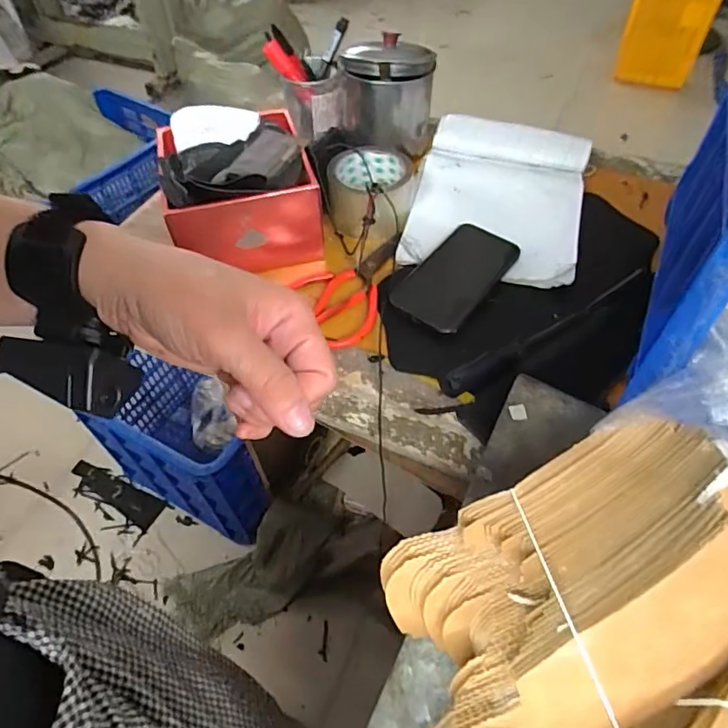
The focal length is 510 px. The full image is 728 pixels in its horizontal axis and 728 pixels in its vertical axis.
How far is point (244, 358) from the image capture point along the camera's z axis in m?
0.213

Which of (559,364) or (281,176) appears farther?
(281,176)

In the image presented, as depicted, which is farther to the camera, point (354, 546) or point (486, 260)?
point (354, 546)

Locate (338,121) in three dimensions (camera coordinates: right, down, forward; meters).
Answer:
(-0.036, -0.344, 0.729)

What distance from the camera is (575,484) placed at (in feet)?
0.963

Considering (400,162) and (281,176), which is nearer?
(281,176)

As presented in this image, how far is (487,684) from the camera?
252 millimetres

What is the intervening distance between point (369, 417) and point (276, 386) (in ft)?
0.903

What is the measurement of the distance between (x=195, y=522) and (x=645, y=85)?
2619 millimetres

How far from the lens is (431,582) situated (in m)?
0.289

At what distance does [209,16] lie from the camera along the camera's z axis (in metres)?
2.146

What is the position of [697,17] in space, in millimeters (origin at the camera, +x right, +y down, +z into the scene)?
(1346, -1399, 2076)

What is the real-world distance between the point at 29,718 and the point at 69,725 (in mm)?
16

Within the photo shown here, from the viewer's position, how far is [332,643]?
972 mm

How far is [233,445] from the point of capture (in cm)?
83.3

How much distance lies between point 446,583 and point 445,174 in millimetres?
501

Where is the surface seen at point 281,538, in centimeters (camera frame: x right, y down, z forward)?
(-15.1, 31.7, 93.4)

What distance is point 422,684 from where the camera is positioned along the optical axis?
0.293 meters

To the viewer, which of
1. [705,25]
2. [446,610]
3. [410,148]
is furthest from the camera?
[705,25]

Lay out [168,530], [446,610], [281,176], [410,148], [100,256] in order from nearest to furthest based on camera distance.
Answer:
[100,256] → [446,610] → [281,176] → [410,148] → [168,530]

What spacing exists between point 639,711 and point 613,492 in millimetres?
104

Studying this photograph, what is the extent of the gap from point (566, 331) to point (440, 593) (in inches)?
12.03

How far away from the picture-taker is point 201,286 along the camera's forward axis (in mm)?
220
